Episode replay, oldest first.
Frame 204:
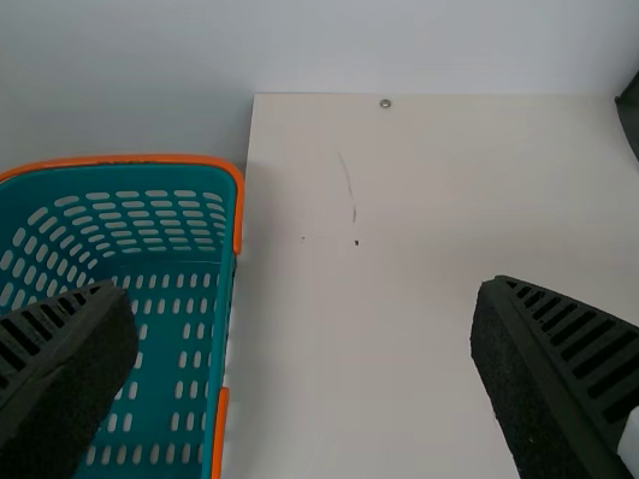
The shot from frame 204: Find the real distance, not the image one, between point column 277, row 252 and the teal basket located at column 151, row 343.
22.6 cm
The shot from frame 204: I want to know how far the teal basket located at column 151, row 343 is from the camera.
59.9 cm
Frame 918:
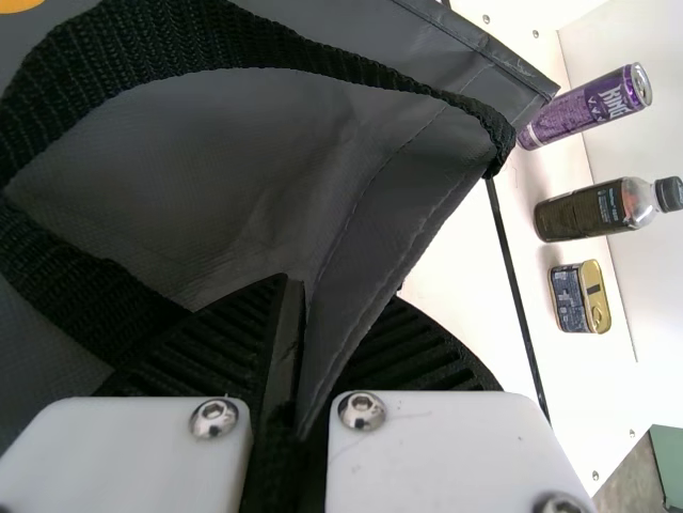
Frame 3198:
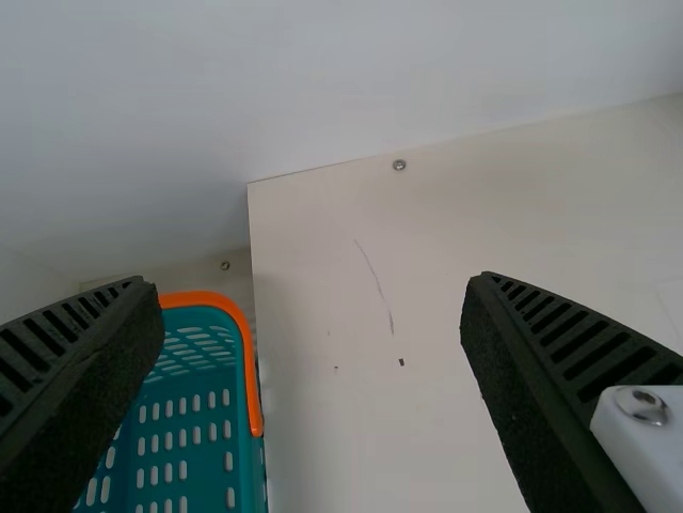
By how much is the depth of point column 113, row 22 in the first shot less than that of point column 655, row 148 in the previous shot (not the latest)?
8.5 cm
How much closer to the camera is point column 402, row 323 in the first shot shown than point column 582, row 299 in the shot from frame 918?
8.7 cm
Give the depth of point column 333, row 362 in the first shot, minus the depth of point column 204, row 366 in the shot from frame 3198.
-7.3 cm
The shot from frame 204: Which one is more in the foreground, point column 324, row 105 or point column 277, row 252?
point column 277, row 252
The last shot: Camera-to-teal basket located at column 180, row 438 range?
50.9 cm
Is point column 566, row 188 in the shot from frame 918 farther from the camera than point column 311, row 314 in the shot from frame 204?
yep
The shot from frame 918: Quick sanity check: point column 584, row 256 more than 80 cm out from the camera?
nope
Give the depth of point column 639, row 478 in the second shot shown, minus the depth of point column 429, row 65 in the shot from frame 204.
122.7 cm
